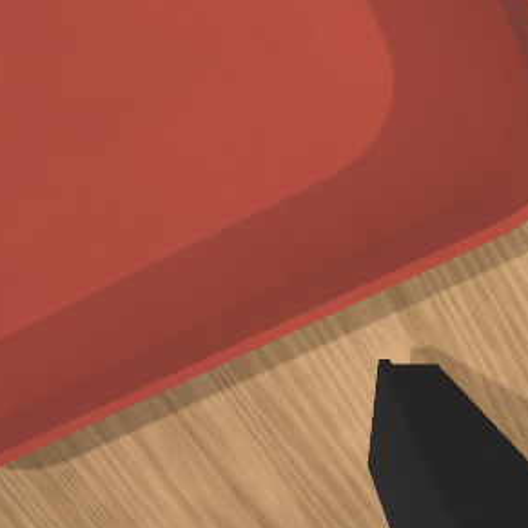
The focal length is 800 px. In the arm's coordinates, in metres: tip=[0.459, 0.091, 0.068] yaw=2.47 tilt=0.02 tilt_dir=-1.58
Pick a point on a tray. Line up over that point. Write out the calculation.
Tray: at (136, 100)
Spot straight below the gripper: (133, 135)
Offset right in the picture ≈ 0.001 m
Offset up in the picture ≈ 0.011 m
Picture right, in the arm's axes = (cos(yaw), sin(yaw)) = (cos(2.47), sin(2.47)) = (-0.783, 0.622)
Picture up, in the arm's axes = (-sin(yaw), cos(yaw)) = (-0.622, -0.783)
Move = offset right × picture right + offset up × picture up = 0.001 × (-0.783, 0.622) + 0.011 × (-0.622, -0.783) = (-0.008, -0.008) m
New position = tip + move = (0.459, 0.091) + (-0.008, -0.008) = (0.451, 0.083) m
Length of the move = √((-0.008)² + (-0.008)²) = 0.011 m
Already lined up (within 0.02 m)? 0.011 < 0.02, so yes
